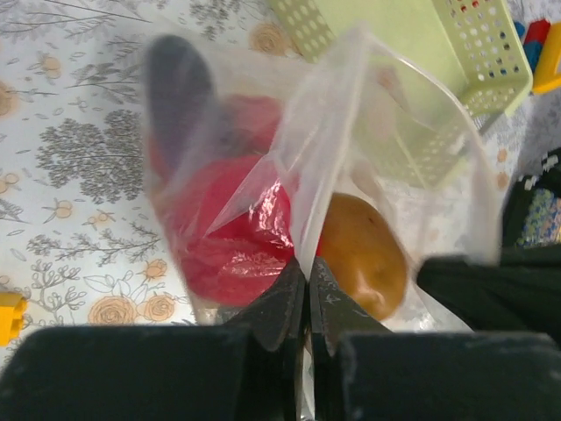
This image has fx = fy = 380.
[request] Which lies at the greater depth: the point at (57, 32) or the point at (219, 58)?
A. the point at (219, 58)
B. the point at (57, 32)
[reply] A
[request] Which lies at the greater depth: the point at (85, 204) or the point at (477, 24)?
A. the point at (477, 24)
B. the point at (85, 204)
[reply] A
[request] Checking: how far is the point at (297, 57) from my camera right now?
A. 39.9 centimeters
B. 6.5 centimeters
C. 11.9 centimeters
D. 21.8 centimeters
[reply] A
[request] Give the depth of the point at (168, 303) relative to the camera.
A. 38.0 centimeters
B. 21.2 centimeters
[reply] A
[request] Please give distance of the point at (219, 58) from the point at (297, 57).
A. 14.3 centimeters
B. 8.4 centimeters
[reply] B
